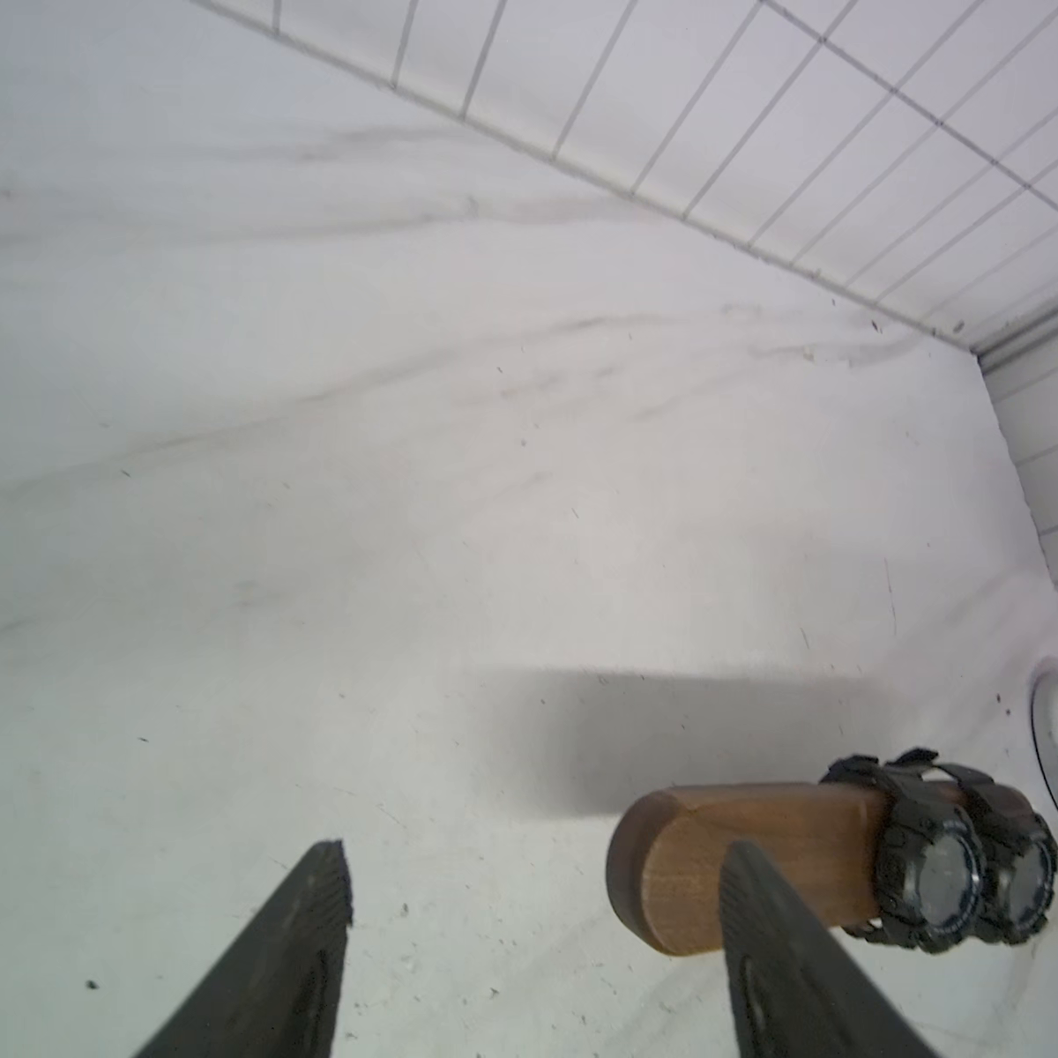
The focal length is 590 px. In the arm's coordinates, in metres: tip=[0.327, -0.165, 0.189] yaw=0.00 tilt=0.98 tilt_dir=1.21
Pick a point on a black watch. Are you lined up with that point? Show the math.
Black watch: pixel (930, 861)
Going straight down, the gripper lands at: (319, 839)
Gap right in the image ~ 0.225 m
Gap up in the image ~ -0.009 m
Image right, in the arm's axes = (cos(yaw), sin(yaw)) = (cos(0.00), sin(0.00)) = (1.000, 0.000)
Image up, in the arm's axes = (-sin(yaw), cos(yaw)) = (0.000, 1.000)
Move = gap right * image right + gap up * image up = 0.225 * (1.000, 0.000) + (-0.009) * (0.000, 1.000) = (0.225, -0.009) m
Target = tip + move = (0.327, -0.165) + (0.225, -0.009) = (0.552, -0.174) m
Length of the move = sqrt(0.225**2 + (-0.009)**2) = 0.225 m
Lined up (within 0.02 m)? 0.225 >= 0.02, so no
